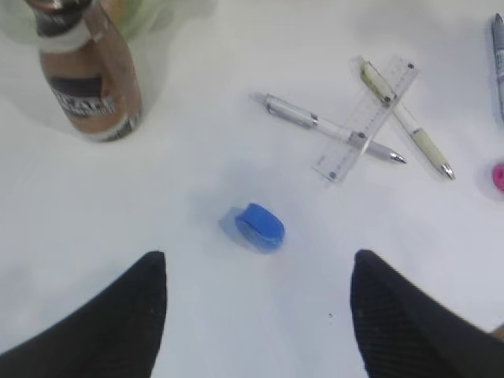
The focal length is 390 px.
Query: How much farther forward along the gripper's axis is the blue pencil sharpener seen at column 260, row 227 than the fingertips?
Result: About 5.6 in.
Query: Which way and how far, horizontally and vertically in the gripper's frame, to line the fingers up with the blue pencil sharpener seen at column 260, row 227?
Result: Right 0.1 in, down 2.3 in.
